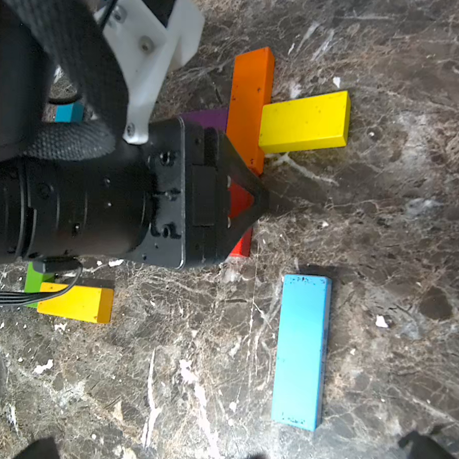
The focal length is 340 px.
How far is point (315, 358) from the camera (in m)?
0.208
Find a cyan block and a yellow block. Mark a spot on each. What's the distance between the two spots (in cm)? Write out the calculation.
Cyan block: pixel (303, 327), depth ≈ 21.4 cm
Yellow block: pixel (306, 123), depth ≈ 23.3 cm
Difference across the image ≈ 12.6 cm
Depth difference = 23.3 - 21.4 = 1.9 cm
Straight-line distance = √(difference across the image² + depth difference²) = √(12.6² + 1.9²) = 12.7 cm
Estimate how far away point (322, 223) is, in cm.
23.3
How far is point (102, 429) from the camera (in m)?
0.303
